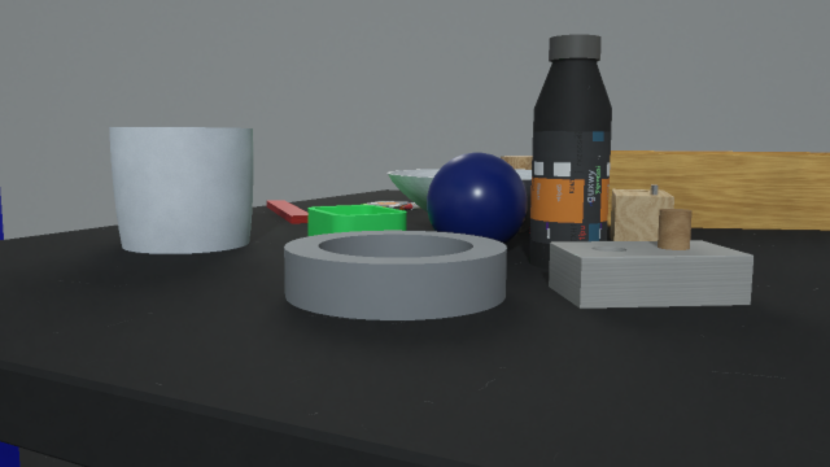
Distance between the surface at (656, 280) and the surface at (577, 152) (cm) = 10.6
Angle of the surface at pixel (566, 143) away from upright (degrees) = 0
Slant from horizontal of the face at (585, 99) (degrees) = 69
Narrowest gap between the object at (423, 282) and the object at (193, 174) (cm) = 11.8
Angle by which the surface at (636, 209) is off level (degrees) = 90
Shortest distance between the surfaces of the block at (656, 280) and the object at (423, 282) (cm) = 2.6
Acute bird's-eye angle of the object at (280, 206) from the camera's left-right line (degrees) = 71
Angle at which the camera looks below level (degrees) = 8
